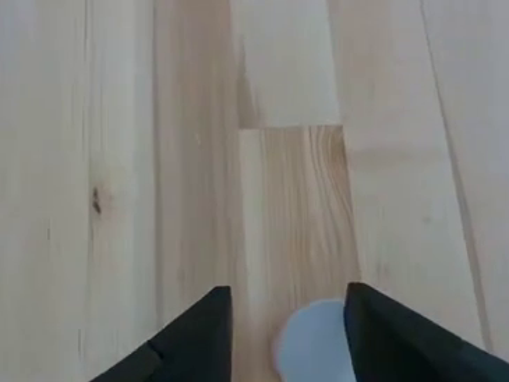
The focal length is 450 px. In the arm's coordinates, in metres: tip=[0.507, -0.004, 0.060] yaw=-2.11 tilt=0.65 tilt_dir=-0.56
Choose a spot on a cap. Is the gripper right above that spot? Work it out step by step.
Cap: pixel (317, 377)
Where the gripper would land: (273, 327)
Offset right in the image ~ 0.006 m
Offset up in the image ~ -0.016 m
Image right, in the arm's axes = (cos(yaw), sin(yaw)) = (cos(-2.11), sin(-2.11)) = (-0.513, -0.858)
Image up, in the arm's axes = (-sin(yaw), cos(yaw)) = (0.858, -0.513)
Move = offset right * image right + offset up * image up = 0.006 * (-0.513, -0.858) + (-0.016) * (0.858, -0.513) = (-0.017, 0.003) m
Target = tip + move = (0.507, -0.004) + (-0.017, 0.003) = (0.490, -0.001) m
Distance to move = sqrt((-0.017)**2 + 0.003**2) = 0.017 m
Lined up (within 0.02 m)? 0.017 < 0.02, so yes
